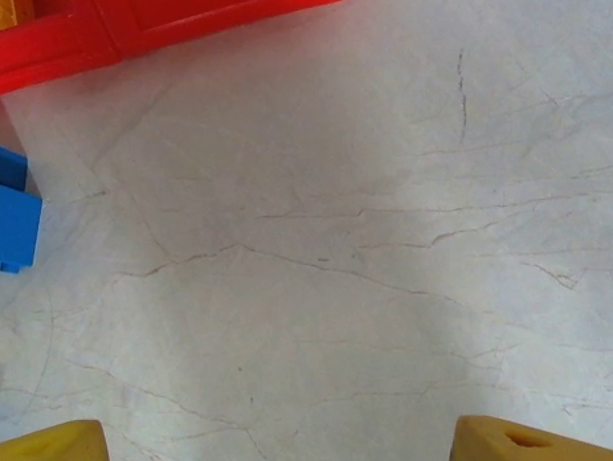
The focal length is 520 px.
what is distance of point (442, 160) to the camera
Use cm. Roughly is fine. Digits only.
24
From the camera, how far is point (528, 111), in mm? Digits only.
236
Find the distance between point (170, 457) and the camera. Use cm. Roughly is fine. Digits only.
24
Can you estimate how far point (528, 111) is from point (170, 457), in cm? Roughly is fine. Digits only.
23
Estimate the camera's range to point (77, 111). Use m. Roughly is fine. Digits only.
0.29
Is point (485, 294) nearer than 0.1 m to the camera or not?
no
